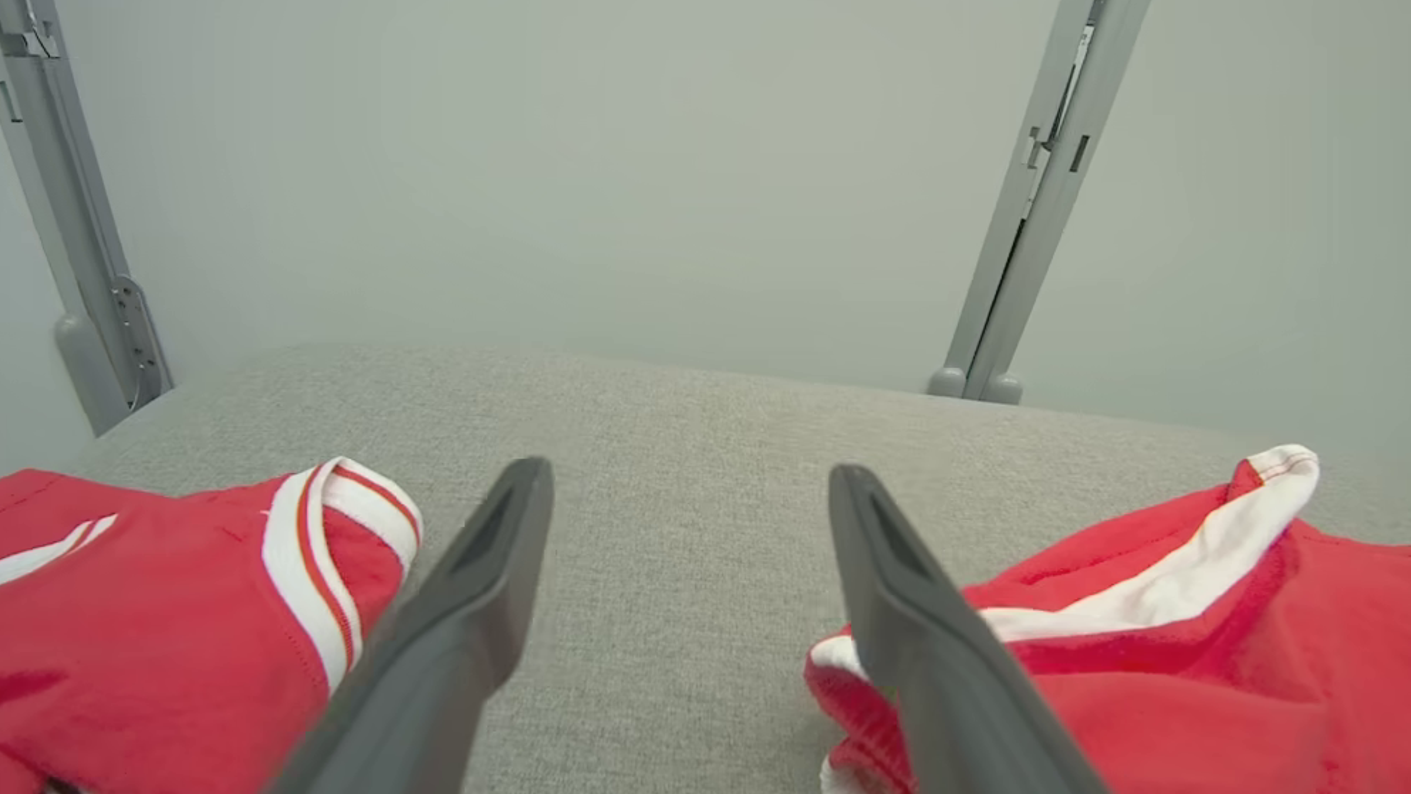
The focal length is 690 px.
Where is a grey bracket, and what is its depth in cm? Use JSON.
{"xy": [1001, 287], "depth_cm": 74.4}
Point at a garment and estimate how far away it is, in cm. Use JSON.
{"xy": [1290, 673], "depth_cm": 21.1}
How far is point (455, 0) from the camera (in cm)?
63.1
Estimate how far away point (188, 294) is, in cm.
80.3
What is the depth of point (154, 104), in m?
0.692
